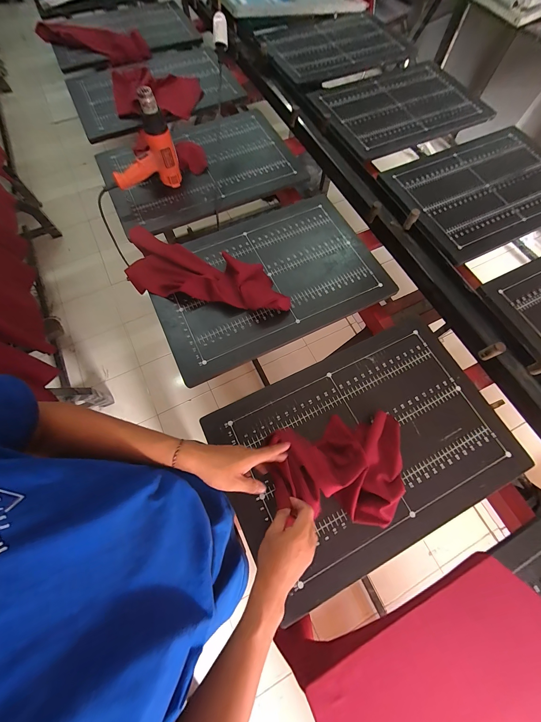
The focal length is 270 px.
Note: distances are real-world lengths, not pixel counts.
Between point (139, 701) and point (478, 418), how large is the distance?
27.71 inches

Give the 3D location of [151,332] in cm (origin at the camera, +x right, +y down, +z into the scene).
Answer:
(-77.7, -18.2, 173.5)

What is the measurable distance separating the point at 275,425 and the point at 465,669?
1.736ft

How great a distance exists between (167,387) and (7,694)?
1618 millimetres

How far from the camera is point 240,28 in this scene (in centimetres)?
112.1

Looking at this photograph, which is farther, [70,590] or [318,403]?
[318,403]

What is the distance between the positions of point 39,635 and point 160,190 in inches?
39.85

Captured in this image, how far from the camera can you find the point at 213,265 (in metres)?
0.75

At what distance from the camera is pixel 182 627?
0.27 metres

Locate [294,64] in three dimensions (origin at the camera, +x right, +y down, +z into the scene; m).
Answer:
(0.100, -1.228, 1.104)

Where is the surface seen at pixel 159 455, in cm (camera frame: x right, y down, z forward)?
(-16.2, 13.8, 38.8)

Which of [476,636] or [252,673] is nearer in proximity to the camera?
[252,673]

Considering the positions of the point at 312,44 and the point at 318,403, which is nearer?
the point at 318,403

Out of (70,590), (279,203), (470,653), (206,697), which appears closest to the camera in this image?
(70,590)

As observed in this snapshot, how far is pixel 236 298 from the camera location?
68.6cm

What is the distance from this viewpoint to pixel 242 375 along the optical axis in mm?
1563

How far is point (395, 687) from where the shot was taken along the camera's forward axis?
0.45 meters

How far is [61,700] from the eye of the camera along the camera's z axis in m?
0.17

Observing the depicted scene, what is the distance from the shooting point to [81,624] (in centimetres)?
20.8

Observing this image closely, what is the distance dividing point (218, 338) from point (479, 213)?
88.3 cm

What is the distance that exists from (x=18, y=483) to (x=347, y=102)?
4.774 feet

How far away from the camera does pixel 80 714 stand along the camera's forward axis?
17.3cm

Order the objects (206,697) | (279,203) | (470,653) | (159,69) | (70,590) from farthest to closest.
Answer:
(159,69) > (279,203) > (470,653) > (206,697) > (70,590)
